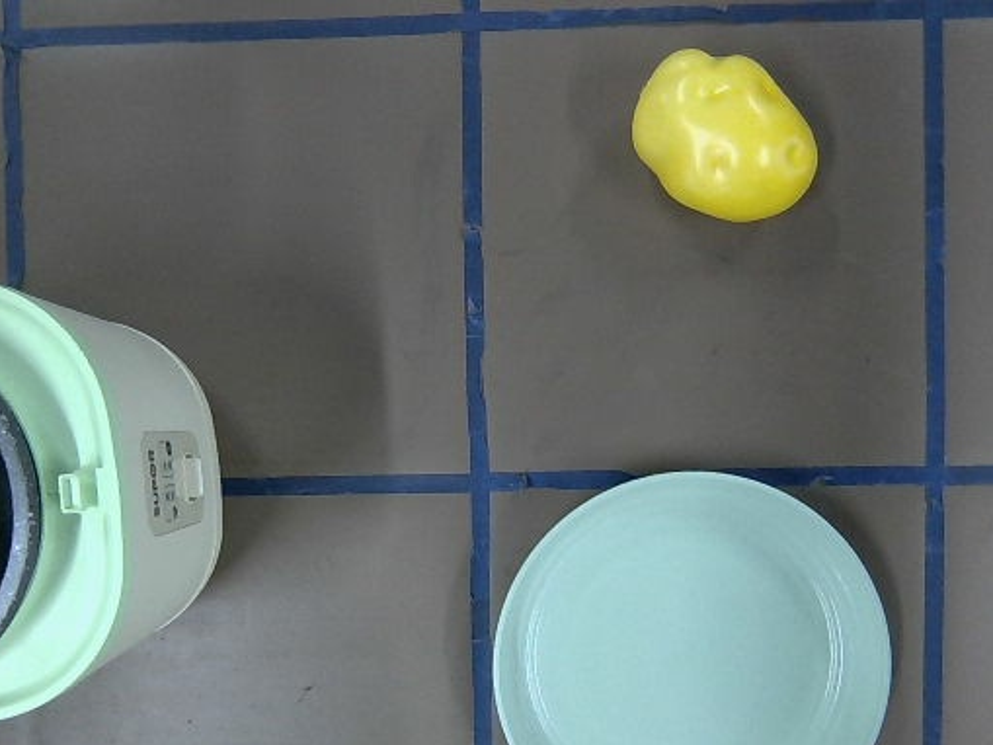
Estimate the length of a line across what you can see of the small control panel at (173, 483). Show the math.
Actual span ≈ 4.2 cm
Endpoints: (171, 432), (176, 530)
Apparent span = √((176 − 171)² + (530 − 432)²) = 98 px
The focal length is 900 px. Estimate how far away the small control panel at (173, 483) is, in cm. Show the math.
Distance from the camera = focal length × actual span ÷ apparent span = 900 × 4.2 ÷ 98 = 38.6 cm
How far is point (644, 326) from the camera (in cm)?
46.9
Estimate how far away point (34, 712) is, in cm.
49.0
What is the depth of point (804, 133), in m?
0.424
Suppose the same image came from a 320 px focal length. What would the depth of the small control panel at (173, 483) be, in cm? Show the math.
Distance from the camera = focal length × actual span ÷ apparent span = 320 × 4.2 ÷ 98 = 13.7 cm
